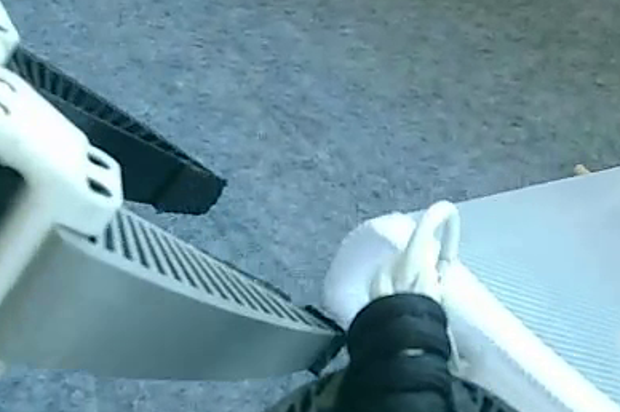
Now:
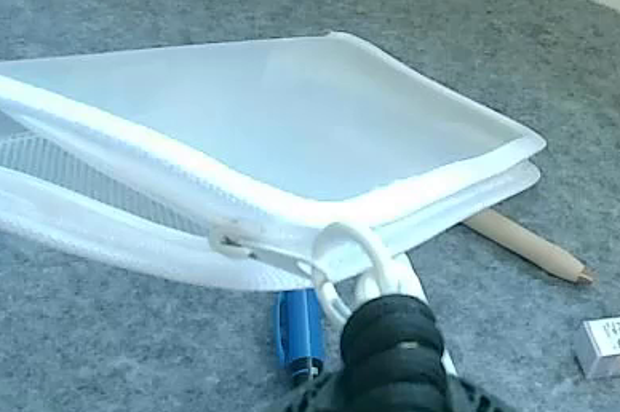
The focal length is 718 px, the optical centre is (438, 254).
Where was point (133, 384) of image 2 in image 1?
hidden
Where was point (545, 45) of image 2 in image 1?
out of view
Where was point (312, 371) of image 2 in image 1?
out of view
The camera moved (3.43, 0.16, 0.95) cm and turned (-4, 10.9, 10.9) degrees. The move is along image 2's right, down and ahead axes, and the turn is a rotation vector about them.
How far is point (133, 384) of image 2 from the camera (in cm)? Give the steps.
Match in image 1: hidden, so can't triangulate
Depth by eye ≈ 23.2 cm
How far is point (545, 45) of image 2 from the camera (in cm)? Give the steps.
Match in image 1: out of view, so can't triangulate
Depth by eye ≈ 41.2 cm
